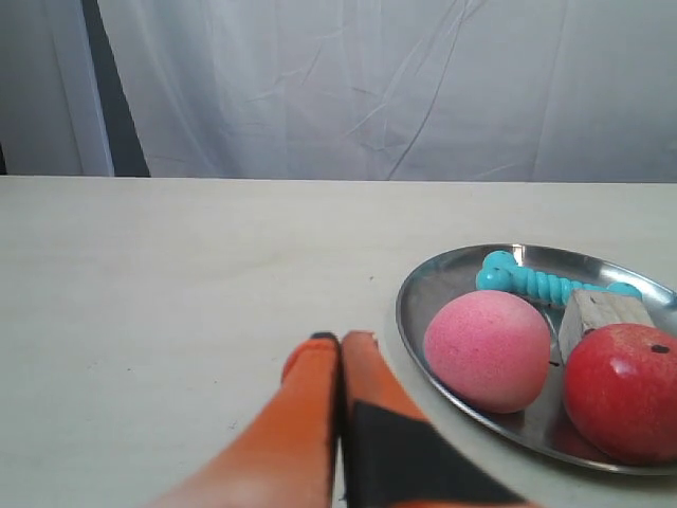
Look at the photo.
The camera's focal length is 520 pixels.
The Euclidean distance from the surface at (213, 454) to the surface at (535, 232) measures 42.9 cm.
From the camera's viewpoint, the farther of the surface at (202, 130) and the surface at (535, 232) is the surface at (202, 130).
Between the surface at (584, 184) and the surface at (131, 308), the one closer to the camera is the surface at (131, 308).
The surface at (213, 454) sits 31.9 cm from the camera.
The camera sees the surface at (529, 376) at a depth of 32.3 cm.
